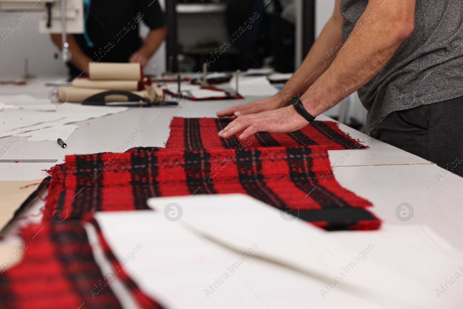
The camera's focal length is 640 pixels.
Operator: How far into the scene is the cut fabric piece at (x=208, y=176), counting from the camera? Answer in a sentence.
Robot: In camera coordinates, the cut fabric piece at (x=208, y=176) has a depth of 50.7in.
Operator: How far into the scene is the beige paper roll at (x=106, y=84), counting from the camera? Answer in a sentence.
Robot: In camera coordinates, the beige paper roll at (x=106, y=84) has a depth of 92.8in.
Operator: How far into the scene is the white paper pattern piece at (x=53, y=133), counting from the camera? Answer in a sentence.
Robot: In camera coordinates, the white paper pattern piece at (x=53, y=133) has a depth of 68.1in.
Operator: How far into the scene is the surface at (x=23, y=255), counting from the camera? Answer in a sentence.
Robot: In camera coordinates, the surface at (x=23, y=255) has a depth of 41.4in.
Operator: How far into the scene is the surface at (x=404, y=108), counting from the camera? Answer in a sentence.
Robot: In camera coordinates, the surface at (x=404, y=108) has a depth of 64.6in.
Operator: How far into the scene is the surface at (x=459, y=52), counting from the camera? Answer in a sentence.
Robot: In camera coordinates, the surface at (x=459, y=52) has a depth of 64.2in.
